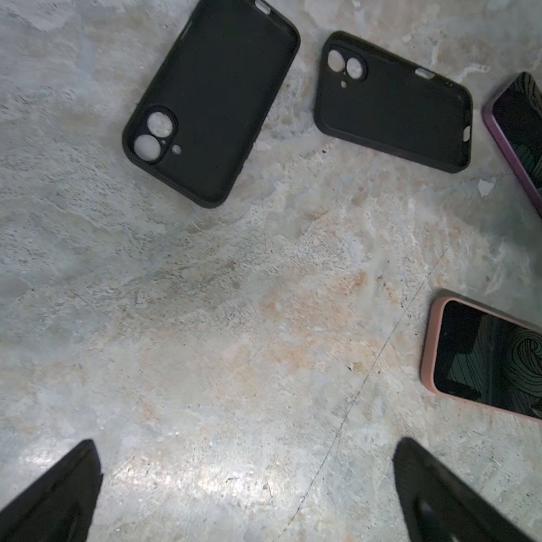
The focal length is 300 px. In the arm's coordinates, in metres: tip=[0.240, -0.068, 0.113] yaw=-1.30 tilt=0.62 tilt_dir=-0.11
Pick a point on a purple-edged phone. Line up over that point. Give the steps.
Purple-edged phone: at (540, 155)
Going straight down, the gripper lands at: (199, 379)
Offset right in the picture ~ 0.323 m
Offset up in the picture ~ 0.180 m
Picture right, in the arm's axes = (cos(yaw), sin(yaw)) = (cos(-1.30), sin(-1.30)) = (0.267, -0.964)
Picture up, in the arm's axes = (-sin(yaw), cos(yaw)) = (0.964, 0.267)
Move = offset right * picture right + offset up * picture up = 0.323 * (0.267, -0.964) + 0.180 * (0.964, 0.267) = (0.260, -0.263) m
New position = tip + move = (0.240, -0.068) + (0.260, -0.263) = (0.500, -0.331) m
Distance to move = sqrt(0.260**2 + (-0.263)**2) = 0.370 m
Lined up already (within 0.02 m)? 0.370 >= 0.02, so no
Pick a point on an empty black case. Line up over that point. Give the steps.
Empty black case: at (211, 103)
Going straight down, the gripper lands at: (199, 379)
Offset right in the picture ~ 0.005 m
Offset up in the picture ~ 0.176 m
Picture right, in the arm's axes = (cos(yaw), sin(yaw)) = (cos(-1.30), sin(-1.30)) = (0.267, -0.964)
Picture up, in the arm's axes = (-sin(yaw), cos(yaw)) = (0.964, 0.267)
Move = offset right * picture right + offset up * picture up = 0.005 * (0.267, -0.964) + 0.176 * (0.964, 0.267) = (0.171, 0.042) m
New position = tip + move = (0.240, -0.068) + (0.171, 0.042) = (0.411, -0.026) m
Distance to move = sqrt(0.171**2 + 0.042**2) = 0.176 m
Lined up already (within 0.02 m)? 0.176 >= 0.02, so no
